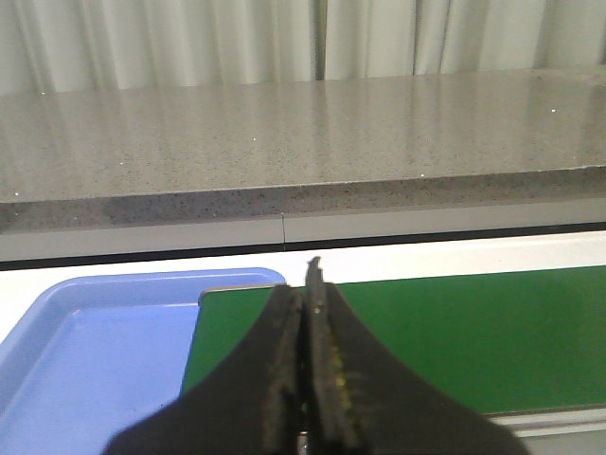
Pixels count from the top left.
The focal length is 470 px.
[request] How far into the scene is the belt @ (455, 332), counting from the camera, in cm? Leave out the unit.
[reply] 36.5
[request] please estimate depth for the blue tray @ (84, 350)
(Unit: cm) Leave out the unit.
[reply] 46.3
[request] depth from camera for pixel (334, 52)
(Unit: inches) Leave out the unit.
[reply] 42.3
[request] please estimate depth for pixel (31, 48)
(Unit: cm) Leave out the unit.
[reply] 102.1
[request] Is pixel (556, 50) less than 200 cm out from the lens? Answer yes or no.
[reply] Yes.
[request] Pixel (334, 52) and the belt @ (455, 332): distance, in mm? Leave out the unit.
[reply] 844
